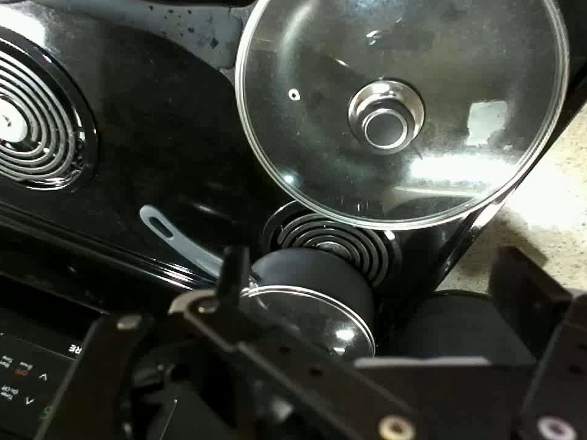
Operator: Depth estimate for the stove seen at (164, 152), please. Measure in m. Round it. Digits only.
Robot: 0.55
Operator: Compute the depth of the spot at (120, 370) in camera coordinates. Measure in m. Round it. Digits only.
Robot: 0.09
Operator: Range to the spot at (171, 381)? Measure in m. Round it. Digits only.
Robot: 0.11
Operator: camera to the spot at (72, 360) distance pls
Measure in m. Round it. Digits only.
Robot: 0.54
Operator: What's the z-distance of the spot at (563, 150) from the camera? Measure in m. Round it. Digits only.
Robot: 0.51
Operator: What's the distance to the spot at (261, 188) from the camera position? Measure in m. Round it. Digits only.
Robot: 0.55
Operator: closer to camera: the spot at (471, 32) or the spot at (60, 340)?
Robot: spot at (471, 32)
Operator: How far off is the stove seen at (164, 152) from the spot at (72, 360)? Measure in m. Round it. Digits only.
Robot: 0.28
